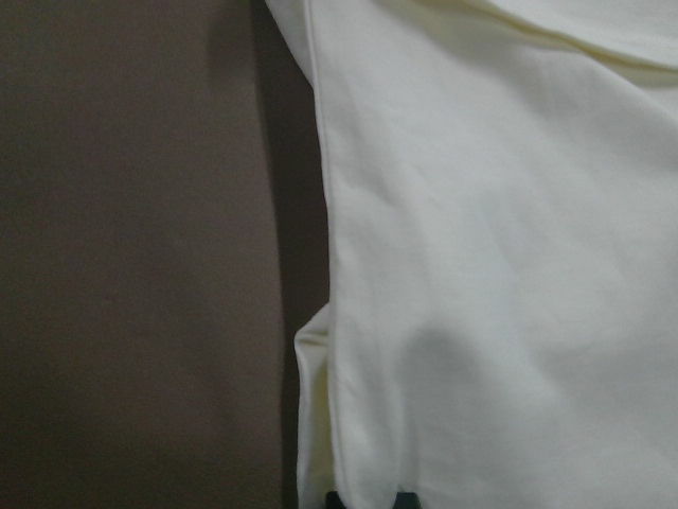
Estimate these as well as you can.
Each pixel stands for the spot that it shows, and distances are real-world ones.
Prompt: Give an estimate of the distance between pixel <280, 33> and pixel <270, 58>.
Response: ~1.3 cm

Prompt: Pixel <91, 181> is how far from pixel <174, 271>?
Response: ~4.1 cm

Prompt: What's nearer the camera in this picture, pixel <280, 33> or pixel <5, 472>?
Response: pixel <5, 472>

Prompt: From where this photo was taken, how far away is pixel <196, 358>?
Response: ~15.7 cm

Prompt: So how far away from us is pixel <270, 58> in this picture?
Response: ~19.4 cm

Prompt: Tell me the distance from the camera to pixel <91, 181>.
Response: ~16.4 cm

Prompt: I need the actual distance from pixel <5, 472> to pixel <492, 354>, not the on-screen one.
Response: ~15.3 cm

